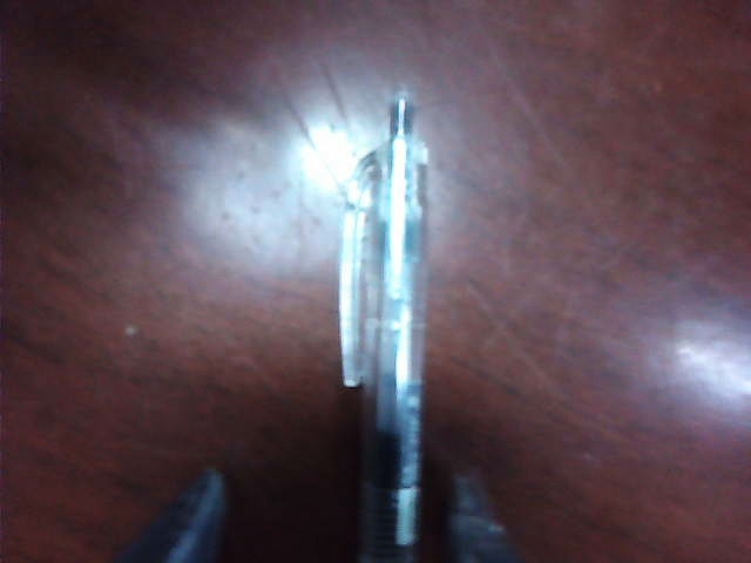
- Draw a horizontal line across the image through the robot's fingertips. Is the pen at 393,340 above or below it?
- The pen at 393,340 appears above the robot's fingertips in the image.
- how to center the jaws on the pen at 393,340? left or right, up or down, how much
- 1.1 centimetres right and 1.8 centimetres up to line up with the pen at 393,340.
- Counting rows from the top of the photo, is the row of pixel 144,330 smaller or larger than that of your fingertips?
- The row number is smaller for pixel 144,330.
